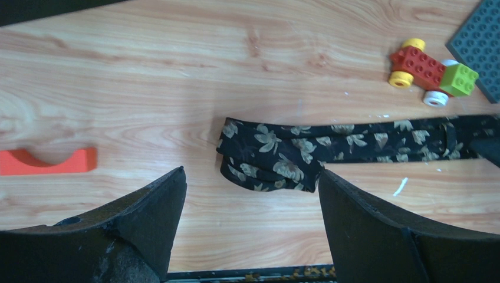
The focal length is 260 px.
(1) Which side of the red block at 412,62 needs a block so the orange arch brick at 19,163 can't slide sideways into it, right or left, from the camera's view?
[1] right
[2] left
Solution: [2] left
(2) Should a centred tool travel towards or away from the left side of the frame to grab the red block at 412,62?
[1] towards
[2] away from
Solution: [2] away from
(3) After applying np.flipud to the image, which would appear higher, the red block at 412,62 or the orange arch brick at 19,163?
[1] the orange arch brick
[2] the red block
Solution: [1] the orange arch brick
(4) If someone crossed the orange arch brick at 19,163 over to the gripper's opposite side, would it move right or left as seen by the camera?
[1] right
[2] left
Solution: [1] right
